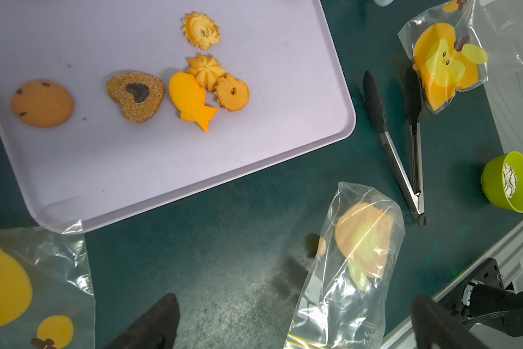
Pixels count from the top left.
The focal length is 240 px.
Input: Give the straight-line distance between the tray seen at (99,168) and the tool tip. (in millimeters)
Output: 243
